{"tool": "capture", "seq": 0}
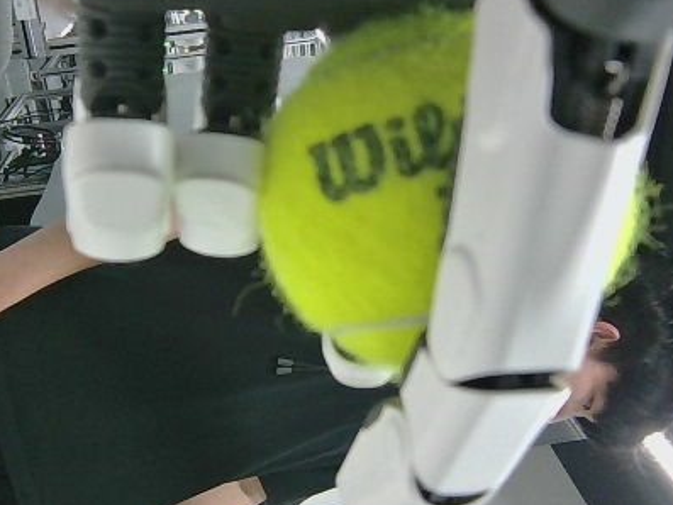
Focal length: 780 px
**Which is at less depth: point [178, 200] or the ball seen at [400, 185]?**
The ball seen at [400, 185]

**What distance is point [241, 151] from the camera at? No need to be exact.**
Approx. 127mm

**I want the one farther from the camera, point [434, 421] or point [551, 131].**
Point [434, 421]

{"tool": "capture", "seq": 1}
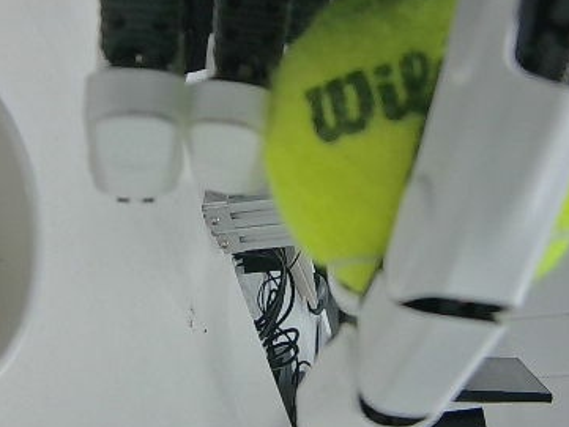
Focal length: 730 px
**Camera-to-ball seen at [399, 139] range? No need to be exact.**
Approx. 106mm

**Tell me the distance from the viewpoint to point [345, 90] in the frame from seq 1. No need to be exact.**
Approx. 108mm

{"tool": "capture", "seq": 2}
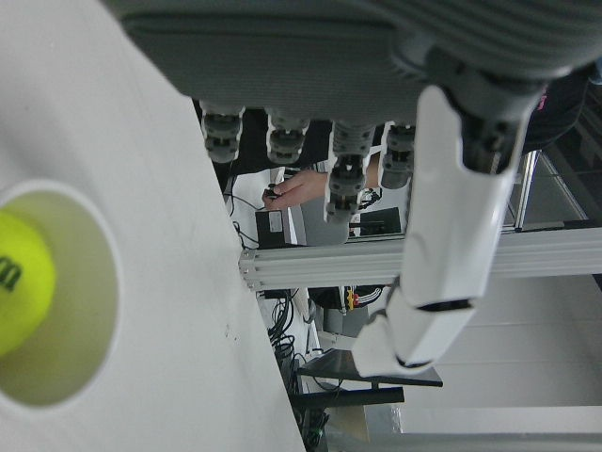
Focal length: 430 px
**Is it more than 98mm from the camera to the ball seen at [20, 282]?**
Yes

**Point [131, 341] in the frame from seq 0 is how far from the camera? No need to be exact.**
Approx. 937mm

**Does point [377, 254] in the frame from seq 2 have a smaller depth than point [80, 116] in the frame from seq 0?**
No

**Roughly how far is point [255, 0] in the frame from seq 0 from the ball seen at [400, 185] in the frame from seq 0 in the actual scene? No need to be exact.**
Approx. 32mm

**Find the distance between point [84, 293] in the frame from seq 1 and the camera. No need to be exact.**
Approx. 444mm

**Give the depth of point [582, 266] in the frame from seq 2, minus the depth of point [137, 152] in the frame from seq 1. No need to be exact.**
454mm

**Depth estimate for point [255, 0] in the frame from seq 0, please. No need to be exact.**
Approx. 104mm

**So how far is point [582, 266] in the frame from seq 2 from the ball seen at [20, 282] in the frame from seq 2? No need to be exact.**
Approx. 642mm

